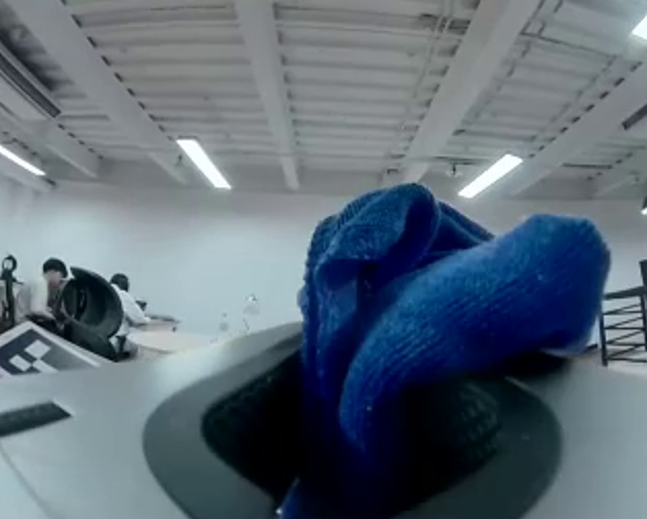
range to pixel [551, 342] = 74mm
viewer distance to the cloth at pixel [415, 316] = 77mm
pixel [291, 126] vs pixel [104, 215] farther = pixel [104, 215]
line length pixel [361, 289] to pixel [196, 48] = 2721mm
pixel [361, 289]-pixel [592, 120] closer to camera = pixel [361, 289]
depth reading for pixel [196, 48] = 2012mm
